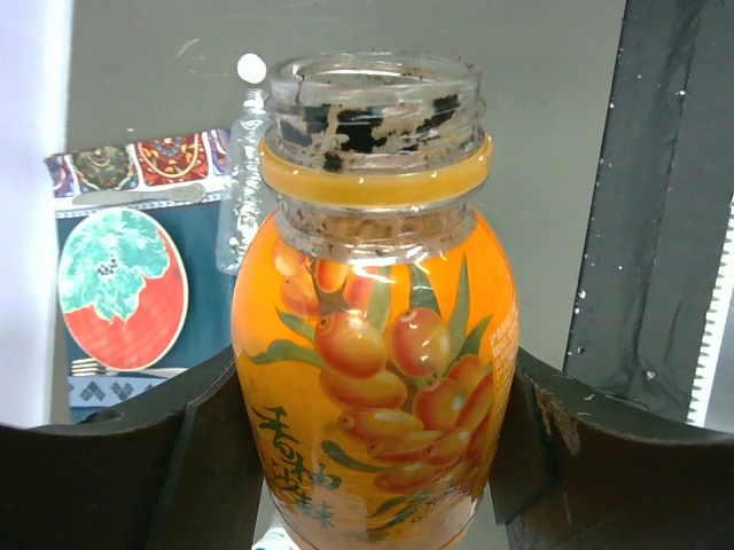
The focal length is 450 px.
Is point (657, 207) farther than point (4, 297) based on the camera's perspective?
No

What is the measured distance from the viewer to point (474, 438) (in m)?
0.09

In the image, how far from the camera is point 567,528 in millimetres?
77

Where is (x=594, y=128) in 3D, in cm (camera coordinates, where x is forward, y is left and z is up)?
(43.7, -21.8, 14.4)

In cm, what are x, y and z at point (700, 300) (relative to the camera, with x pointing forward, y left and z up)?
(41.2, -30.5, -2.3)

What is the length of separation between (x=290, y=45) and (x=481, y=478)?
54.6 centimetres

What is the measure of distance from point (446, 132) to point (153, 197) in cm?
61.9

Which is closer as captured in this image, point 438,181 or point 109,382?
point 438,181

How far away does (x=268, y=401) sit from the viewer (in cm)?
8.2

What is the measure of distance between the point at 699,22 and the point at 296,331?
0.51 metres

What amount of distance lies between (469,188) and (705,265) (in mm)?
447

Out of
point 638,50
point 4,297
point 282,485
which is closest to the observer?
point 282,485

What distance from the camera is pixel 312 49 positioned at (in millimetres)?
520

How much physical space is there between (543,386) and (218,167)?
54.7 cm

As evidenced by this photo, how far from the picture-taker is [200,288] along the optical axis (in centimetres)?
57.8

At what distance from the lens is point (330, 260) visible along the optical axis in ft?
0.23

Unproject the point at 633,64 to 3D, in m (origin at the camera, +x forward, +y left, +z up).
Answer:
(0.422, -0.249, 0.201)

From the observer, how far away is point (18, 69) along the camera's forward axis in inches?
23.75

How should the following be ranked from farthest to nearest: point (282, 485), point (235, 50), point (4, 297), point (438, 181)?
point (4, 297), point (235, 50), point (282, 485), point (438, 181)

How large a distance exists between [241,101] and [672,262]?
0.51 meters

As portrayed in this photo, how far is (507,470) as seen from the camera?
0.332 ft

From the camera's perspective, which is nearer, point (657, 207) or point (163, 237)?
point (657, 207)

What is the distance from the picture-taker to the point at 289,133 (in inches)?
2.58
